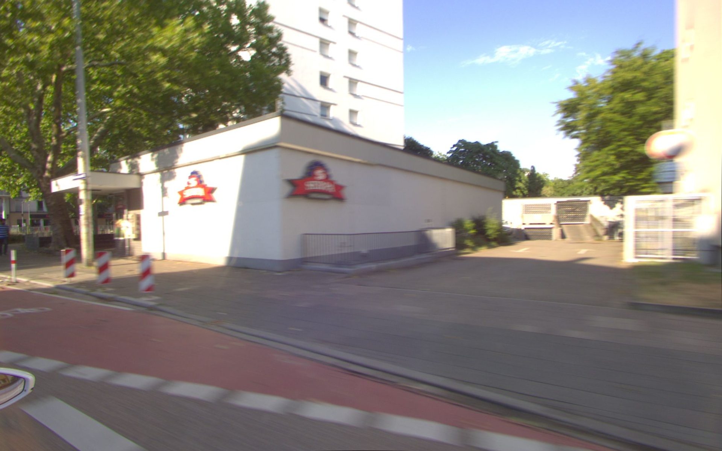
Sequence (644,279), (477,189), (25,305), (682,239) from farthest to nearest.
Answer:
(477,189) → (682,239) → (644,279) → (25,305)

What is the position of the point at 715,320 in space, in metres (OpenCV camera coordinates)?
(5.21, 1.24, 5.44)

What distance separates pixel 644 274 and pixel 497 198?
18.9 m

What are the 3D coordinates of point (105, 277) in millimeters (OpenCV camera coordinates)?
(-6146, 1047, 8883)

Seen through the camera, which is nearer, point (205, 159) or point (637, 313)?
point (637, 313)

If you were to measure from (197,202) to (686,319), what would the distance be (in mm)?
13447

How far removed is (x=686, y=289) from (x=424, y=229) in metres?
8.65

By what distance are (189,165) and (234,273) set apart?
17.5 ft

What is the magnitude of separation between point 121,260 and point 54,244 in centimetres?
716

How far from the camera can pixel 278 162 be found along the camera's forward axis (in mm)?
10730

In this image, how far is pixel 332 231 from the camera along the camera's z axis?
12.6 m

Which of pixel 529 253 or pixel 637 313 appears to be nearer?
pixel 637 313

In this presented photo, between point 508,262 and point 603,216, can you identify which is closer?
point 508,262

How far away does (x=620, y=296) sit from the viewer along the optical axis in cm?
715

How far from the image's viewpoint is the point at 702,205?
12.1m

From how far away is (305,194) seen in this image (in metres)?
11.3

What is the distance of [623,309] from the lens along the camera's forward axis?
607 cm

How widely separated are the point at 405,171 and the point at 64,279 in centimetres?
1262

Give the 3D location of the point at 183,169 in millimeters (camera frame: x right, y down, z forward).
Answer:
(-6739, -2300, 14005)

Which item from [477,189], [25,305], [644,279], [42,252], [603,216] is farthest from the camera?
[603,216]

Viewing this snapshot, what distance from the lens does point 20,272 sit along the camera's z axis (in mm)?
12270

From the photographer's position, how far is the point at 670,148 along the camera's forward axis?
24.8ft

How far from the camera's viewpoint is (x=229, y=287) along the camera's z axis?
872 centimetres
